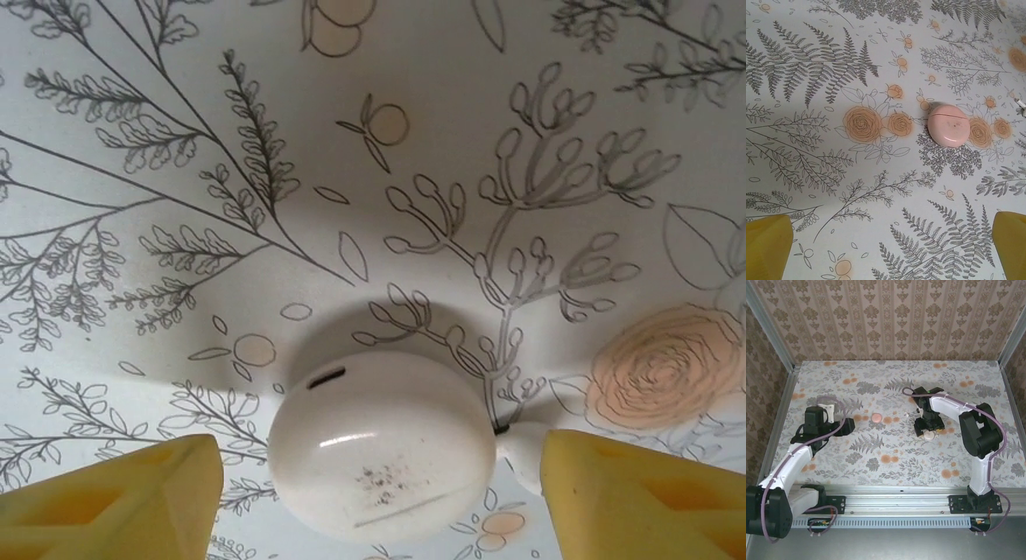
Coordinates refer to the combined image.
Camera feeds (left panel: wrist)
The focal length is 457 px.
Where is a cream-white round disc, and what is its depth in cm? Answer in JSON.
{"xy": [379, 449], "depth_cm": 8.7}
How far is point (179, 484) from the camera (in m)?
0.076
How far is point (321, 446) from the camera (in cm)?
8.6
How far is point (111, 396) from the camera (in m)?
0.103
